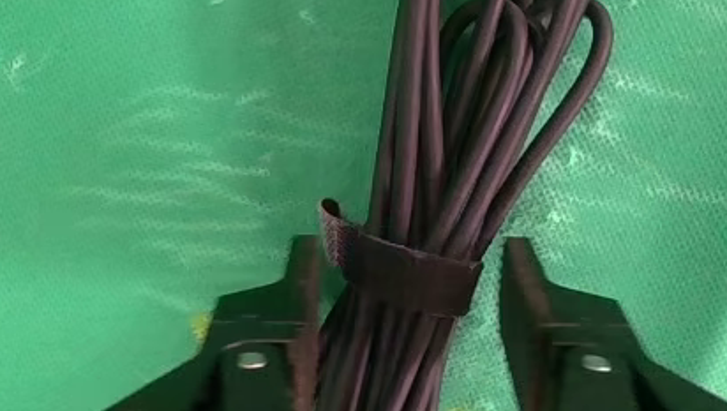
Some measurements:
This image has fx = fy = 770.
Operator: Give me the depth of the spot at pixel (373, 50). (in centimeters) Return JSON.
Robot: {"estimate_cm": 16.2}
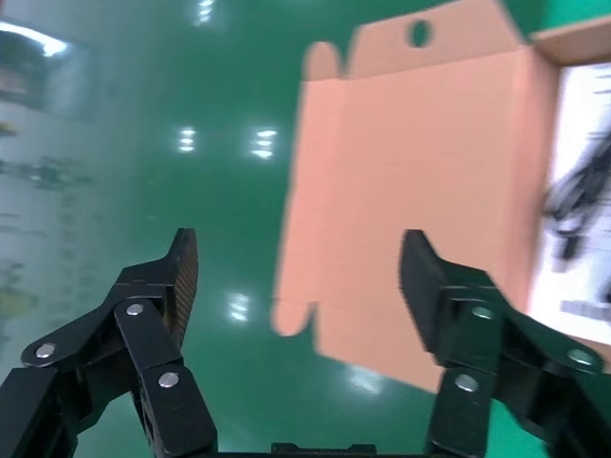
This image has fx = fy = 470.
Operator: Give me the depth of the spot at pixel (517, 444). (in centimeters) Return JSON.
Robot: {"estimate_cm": 36.4}
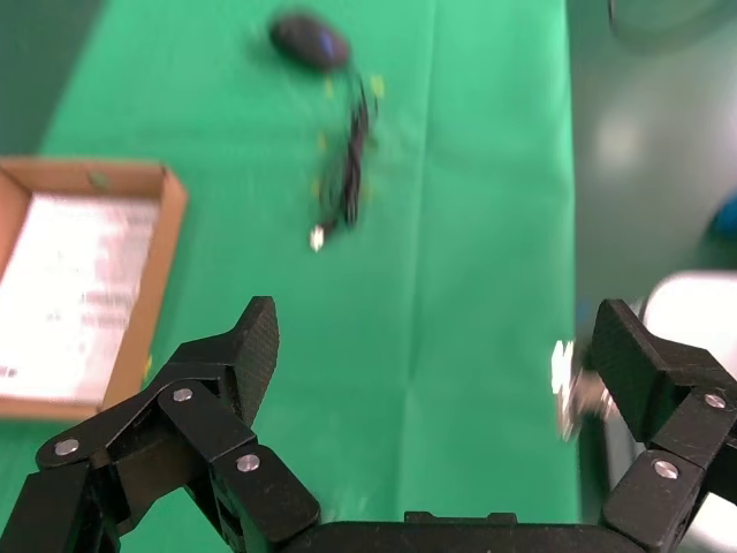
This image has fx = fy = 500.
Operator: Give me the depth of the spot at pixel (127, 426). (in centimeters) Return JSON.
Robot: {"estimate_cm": 10.2}
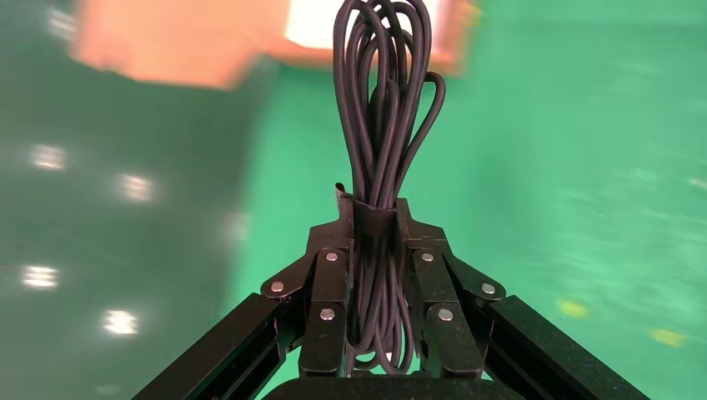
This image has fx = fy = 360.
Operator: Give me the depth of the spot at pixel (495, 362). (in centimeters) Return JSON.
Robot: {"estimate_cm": 10.1}
